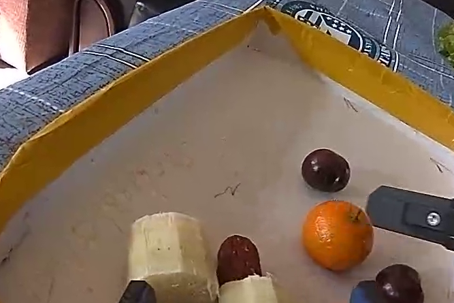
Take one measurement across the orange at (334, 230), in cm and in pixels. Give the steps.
Physical size ≈ 3.6 cm
Edge pixels: (321, 203), (352, 266)
Size in the image = √((352 - 321)² + (266 - 203)²) = 70 px
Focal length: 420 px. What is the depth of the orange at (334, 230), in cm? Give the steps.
Distance = focal length · physical size / size in the image = 420 · 3.6 / 70 = 21.6 cm
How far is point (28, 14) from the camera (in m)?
1.142
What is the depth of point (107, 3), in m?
1.207
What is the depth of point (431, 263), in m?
0.245
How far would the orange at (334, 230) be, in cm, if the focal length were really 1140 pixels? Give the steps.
Distance = focal length · physical size / size in the image = 1140 · 3.6 / 70 = 58.6 cm
